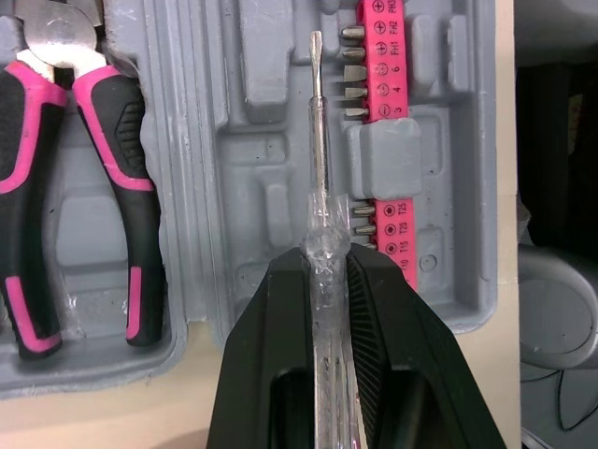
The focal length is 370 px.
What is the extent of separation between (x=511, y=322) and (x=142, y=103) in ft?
0.651

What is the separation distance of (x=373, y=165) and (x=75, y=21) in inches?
4.83

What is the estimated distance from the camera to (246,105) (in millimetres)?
143

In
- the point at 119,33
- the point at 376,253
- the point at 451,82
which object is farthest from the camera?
the point at 451,82

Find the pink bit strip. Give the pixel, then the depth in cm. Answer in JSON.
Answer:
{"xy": [383, 74], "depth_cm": 14.7}

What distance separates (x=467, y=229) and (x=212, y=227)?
110 millimetres

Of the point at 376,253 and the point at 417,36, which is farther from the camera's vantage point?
the point at 417,36

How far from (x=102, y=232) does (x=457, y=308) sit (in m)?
0.154

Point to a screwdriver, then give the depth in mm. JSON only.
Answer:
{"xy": [320, 140], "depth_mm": 109}

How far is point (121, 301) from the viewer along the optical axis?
0.490ft

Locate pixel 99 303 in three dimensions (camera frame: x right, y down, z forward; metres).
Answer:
(-0.079, 0.031, 0.146)

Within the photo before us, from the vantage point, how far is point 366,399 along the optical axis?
0.067 meters

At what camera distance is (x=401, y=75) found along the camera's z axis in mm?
148

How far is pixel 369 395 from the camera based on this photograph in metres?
0.065

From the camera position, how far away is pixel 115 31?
5.27 inches

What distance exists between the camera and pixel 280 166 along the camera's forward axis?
0.497ft

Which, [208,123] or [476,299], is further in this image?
[476,299]

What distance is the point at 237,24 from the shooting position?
0.140 m

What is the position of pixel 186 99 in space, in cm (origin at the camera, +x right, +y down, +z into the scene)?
(-4.2, -4.7, 13.7)
